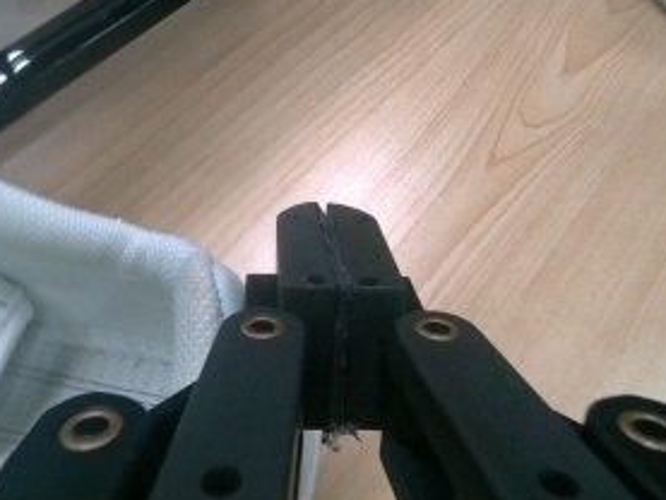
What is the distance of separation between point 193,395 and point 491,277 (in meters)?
0.16

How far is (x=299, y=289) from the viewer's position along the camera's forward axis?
0.279 ft

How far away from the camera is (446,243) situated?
209 millimetres

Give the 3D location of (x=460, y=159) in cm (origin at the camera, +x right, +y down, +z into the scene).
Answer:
(5.4, -3.9, 23.1)

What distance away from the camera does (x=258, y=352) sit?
72 millimetres

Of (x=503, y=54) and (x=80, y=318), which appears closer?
(x=80, y=318)

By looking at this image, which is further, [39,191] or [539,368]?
[39,191]

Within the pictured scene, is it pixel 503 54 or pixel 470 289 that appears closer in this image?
pixel 470 289

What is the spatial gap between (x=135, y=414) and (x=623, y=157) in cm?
23.9

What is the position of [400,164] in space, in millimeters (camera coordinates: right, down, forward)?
(28, -36, 227)

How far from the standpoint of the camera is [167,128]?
0.23m

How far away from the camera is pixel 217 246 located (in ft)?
0.66

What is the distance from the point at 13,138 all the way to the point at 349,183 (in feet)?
0.49

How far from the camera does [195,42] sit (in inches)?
10.09

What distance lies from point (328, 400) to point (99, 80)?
0.706 ft

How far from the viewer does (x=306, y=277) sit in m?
0.09

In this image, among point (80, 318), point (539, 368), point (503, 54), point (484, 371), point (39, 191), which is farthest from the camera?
point (503, 54)

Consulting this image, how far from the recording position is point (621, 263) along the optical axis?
8.30 inches

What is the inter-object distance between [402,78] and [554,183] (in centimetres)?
8.4

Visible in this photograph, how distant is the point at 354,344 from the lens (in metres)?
0.09

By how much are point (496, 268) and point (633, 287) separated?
0.168ft

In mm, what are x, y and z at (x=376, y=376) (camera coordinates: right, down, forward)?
(7, 21, 87)

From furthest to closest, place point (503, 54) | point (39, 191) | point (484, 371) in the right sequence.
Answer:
point (503, 54) > point (39, 191) > point (484, 371)
